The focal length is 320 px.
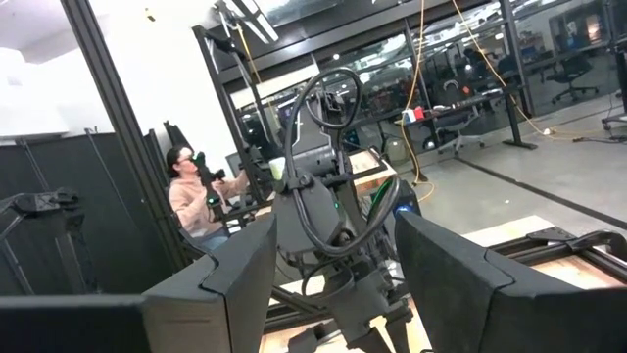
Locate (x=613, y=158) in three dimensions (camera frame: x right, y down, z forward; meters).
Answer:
(2.592, -0.120, 2.690)

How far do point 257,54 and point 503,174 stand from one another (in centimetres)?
350.4

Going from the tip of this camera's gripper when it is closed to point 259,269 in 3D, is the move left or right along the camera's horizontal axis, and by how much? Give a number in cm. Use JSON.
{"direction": "left", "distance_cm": 2.4}

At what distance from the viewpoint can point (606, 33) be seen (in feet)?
13.103

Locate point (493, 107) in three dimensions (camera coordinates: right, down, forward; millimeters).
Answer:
(2462, -882, 4267)

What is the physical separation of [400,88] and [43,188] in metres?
4.020

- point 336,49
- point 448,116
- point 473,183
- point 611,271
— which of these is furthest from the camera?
point 336,49

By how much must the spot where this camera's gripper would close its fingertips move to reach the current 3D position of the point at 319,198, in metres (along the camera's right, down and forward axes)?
(-0.003, 0.004, 0.172)

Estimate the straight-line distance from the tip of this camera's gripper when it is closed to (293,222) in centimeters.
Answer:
17.5

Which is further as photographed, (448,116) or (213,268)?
(448,116)

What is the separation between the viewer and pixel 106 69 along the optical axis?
578 mm

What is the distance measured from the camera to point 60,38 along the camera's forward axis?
3.364 m

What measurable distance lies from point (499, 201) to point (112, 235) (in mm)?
3274

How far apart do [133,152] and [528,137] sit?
4.661 meters

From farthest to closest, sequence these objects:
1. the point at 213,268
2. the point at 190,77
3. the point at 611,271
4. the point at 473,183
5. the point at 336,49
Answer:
the point at 336,49, the point at 190,77, the point at 473,183, the point at 611,271, the point at 213,268

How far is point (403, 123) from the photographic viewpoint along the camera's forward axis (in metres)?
3.848

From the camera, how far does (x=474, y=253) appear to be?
71 mm

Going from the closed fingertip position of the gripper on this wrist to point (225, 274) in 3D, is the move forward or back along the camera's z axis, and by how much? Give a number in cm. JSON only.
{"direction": "back", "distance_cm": 4.3}

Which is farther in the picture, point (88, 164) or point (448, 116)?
point (448, 116)

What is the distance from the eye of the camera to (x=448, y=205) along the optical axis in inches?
114.94

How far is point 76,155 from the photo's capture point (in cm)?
268.1

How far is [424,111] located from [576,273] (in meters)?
3.610

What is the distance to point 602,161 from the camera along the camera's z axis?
269.2 cm

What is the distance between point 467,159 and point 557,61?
177.3cm

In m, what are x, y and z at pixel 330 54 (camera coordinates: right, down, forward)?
(0.270, -1.670, 4.485)

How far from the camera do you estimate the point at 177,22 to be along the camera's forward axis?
352.8 centimetres

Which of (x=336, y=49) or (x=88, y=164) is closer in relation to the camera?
(x=88, y=164)
